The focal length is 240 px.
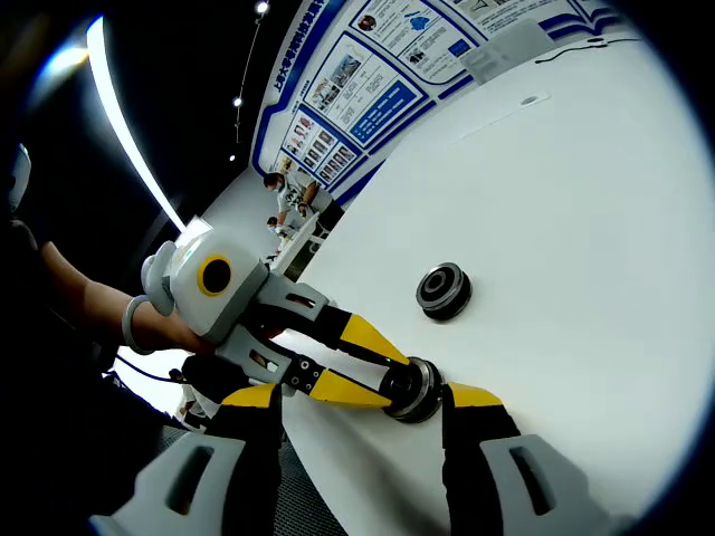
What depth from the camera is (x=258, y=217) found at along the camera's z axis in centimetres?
429.2

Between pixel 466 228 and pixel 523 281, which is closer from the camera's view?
pixel 523 281

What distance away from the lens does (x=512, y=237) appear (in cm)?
15.9

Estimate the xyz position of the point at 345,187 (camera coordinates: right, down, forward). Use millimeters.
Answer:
(-252, -1382, 3479)

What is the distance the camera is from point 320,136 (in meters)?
2.786

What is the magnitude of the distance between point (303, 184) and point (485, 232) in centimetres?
238.0

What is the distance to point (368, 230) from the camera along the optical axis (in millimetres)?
464

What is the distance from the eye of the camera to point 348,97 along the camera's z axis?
81.03 inches

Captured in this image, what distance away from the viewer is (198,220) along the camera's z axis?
3.765m

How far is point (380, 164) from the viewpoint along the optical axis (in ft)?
9.074

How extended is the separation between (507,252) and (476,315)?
5.5cm

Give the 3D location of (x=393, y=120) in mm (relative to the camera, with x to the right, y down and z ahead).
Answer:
(335, -1656, 2100)

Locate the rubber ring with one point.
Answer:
(435, 393)

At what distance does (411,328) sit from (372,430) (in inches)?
3.51

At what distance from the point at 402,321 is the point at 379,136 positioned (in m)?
2.737

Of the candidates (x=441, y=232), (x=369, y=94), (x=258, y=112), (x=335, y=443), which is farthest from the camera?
(x=258, y=112)

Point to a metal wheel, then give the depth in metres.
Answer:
(413,386), 0.127 metres

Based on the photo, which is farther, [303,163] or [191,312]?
[303,163]

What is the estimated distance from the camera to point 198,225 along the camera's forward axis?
148.15 inches
